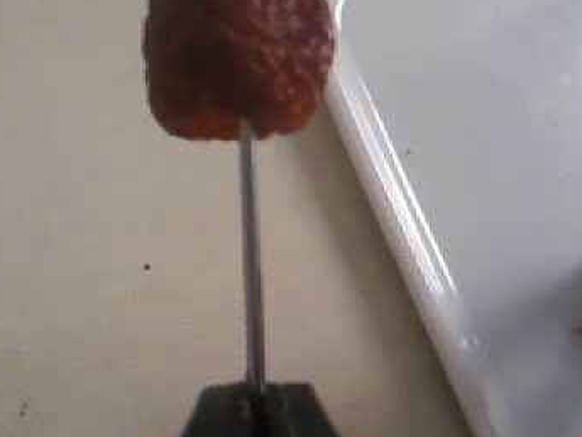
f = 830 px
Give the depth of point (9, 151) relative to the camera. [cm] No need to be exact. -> 24cm
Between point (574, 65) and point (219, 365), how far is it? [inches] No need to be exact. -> 7in
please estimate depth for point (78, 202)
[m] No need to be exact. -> 0.24m
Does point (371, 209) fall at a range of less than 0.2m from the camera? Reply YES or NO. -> NO
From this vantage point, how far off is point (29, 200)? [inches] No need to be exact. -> 9in
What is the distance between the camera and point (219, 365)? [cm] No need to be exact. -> 25cm
